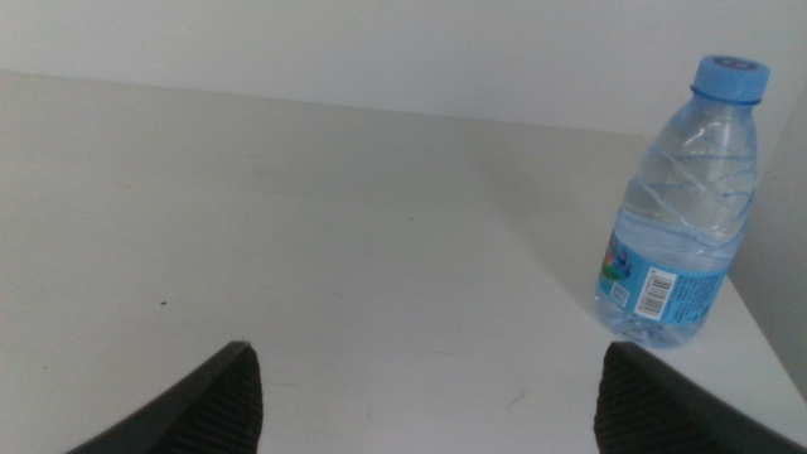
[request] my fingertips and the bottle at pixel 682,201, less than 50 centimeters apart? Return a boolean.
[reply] True
